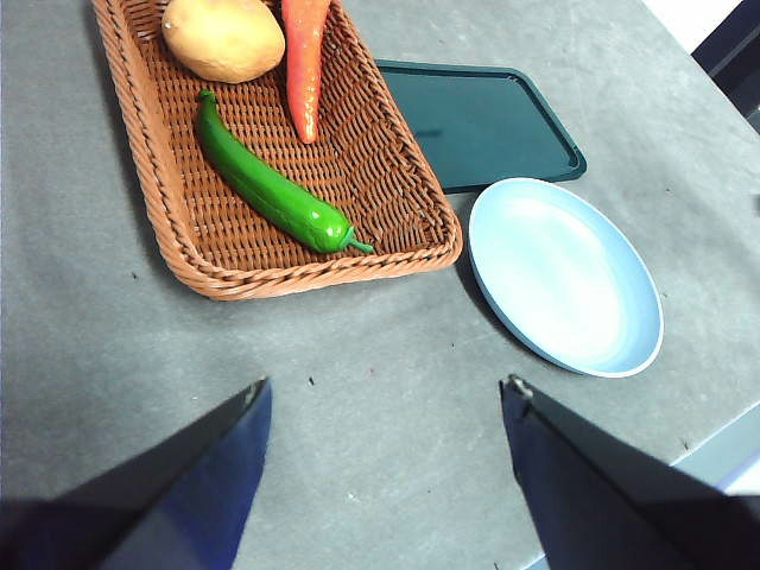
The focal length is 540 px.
[INFO] TCP to the wicker basket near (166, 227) along tool axis: 160 mm
[INFO] L/R offset from the gripper to the wicker basket: Left 116 mm
[INFO] horizontal and vertical TCP correction for the yellow-orange fruit: Left 114 mm, up 102 mm
[INFO] sideways move to the pepper: Left 77 mm
[INFO] the pepper ahead of fingertips along the approach axis: 237 mm
[INFO] the carrot relative offset (hand frame): Left 65 mm, up 90 mm, forward 334 mm
